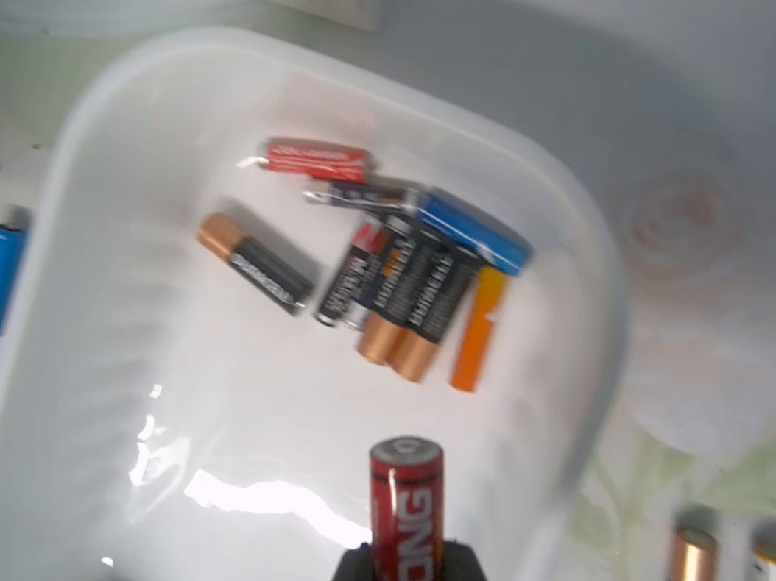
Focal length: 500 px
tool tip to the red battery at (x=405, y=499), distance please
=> 0.8 in.
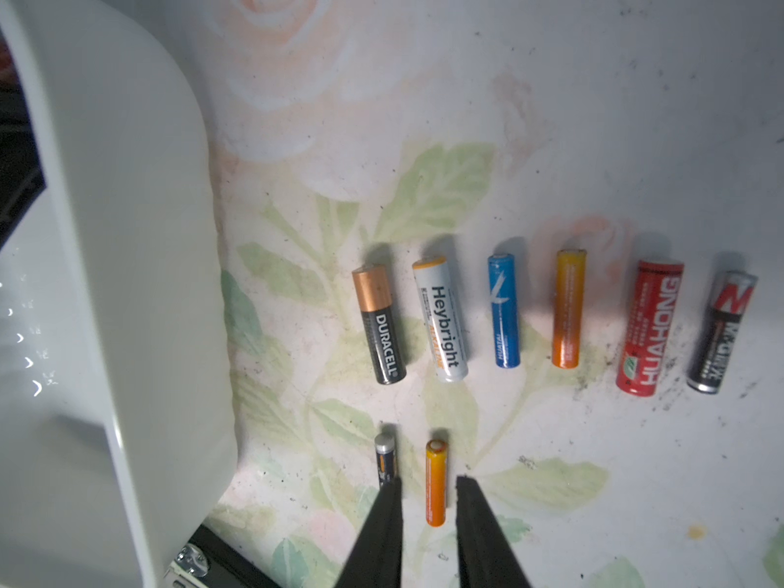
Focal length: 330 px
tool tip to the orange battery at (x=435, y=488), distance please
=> 3.0 in.
